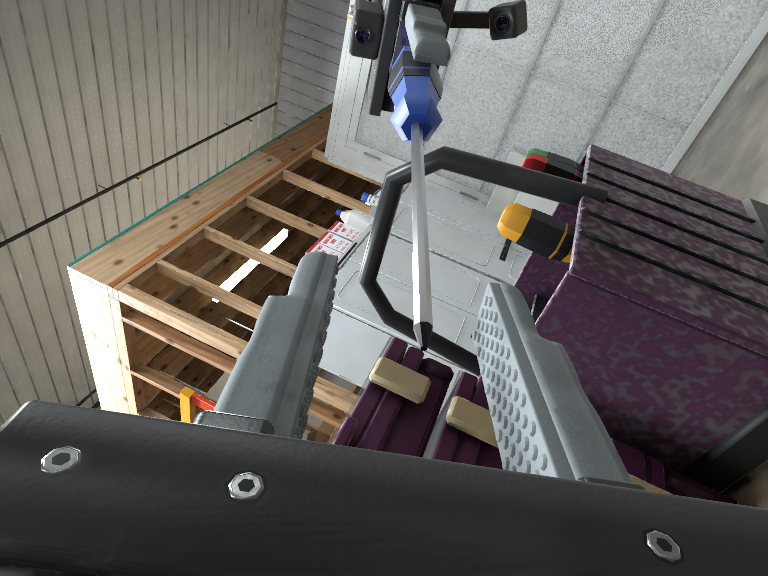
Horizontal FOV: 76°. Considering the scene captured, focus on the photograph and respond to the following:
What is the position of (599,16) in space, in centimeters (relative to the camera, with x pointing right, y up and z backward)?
(137.2, 172.9, -315.1)

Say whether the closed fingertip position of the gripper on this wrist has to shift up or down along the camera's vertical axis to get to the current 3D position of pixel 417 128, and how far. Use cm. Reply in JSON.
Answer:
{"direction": "up", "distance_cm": 8.2}

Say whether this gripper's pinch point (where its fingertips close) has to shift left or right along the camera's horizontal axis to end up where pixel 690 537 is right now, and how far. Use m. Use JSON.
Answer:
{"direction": "right", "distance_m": 0.031}

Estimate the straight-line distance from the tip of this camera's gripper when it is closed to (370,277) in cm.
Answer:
42.8

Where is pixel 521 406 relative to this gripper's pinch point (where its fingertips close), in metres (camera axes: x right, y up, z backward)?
(0.022, -0.023, 0.048)

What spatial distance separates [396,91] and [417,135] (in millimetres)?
54

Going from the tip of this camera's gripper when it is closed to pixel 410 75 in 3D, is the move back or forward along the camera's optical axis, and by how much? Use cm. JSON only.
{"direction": "forward", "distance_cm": 12.3}

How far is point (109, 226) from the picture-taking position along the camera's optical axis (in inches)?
243.97

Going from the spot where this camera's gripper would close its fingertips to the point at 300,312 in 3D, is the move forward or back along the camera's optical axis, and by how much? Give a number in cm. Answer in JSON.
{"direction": "back", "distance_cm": 3.9}

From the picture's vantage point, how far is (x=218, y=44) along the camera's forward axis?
6683 millimetres

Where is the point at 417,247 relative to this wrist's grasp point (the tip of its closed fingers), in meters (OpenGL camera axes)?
(0.004, 0.017, -0.021)

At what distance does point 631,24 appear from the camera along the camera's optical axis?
311.4 centimetres

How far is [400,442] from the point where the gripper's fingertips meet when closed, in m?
0.236

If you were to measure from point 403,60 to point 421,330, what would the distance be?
205 mm

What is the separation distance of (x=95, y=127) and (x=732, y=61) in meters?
5.773

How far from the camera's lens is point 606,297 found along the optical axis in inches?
13.80

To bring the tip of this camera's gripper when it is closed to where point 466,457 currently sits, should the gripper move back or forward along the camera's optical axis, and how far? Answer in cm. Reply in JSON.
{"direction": "forward", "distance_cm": 20.1}

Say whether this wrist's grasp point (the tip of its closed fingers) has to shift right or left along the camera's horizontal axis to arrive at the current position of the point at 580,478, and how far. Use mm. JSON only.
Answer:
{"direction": "right", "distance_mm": 26}

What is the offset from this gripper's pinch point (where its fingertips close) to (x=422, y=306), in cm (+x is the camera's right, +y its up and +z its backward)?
(0.4, -0.3, 0.2)

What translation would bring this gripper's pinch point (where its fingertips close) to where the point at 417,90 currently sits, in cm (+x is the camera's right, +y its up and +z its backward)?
(1.1, 10.9, -11.4)
